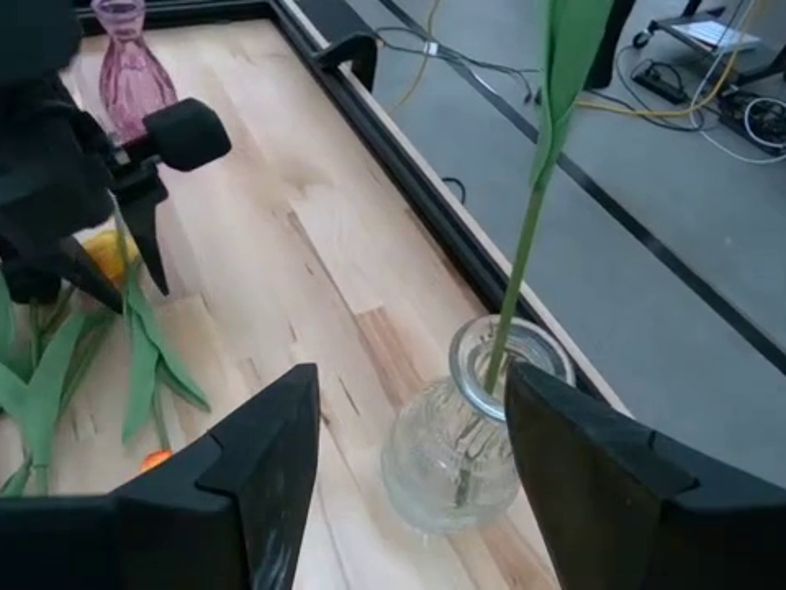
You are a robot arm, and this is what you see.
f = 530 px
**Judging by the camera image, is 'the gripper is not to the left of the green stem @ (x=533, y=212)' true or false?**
false

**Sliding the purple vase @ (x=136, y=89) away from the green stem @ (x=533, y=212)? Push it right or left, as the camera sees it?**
left

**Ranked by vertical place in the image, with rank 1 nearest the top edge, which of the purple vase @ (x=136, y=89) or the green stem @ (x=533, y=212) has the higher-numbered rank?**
the green stem

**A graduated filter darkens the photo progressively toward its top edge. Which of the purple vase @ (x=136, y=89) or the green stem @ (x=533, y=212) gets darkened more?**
the purple vase

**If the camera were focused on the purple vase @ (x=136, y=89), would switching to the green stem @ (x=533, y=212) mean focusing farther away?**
no

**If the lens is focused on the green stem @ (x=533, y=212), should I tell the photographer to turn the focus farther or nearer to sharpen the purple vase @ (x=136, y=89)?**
farther

